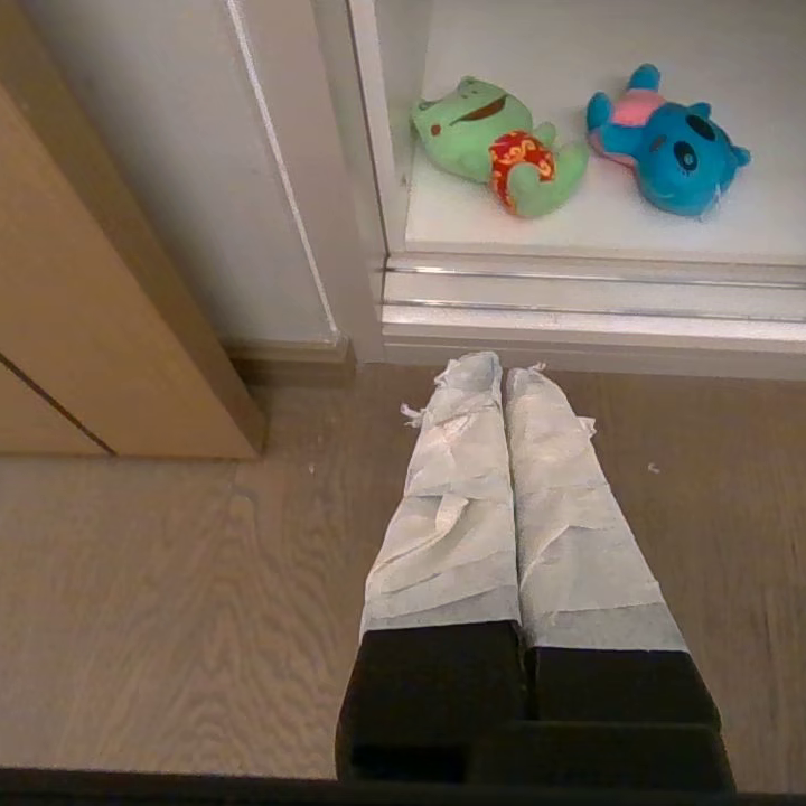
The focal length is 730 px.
[request] After a 180-degree roll of the camera about its lens axis, is the green plush toy at <483, 143> pictured to the right or left of the blue plush toy at <656, 136>?
(A) left (B) right
[reply] (B) right
[request] To check whether a tray fits between them, you run a ruler from the green plush toy at <483, 143> toward the blue plush toy at <656, 136>. Which way in the picture does it point, right or left?
(A) right (B) left
[reply] (A) right
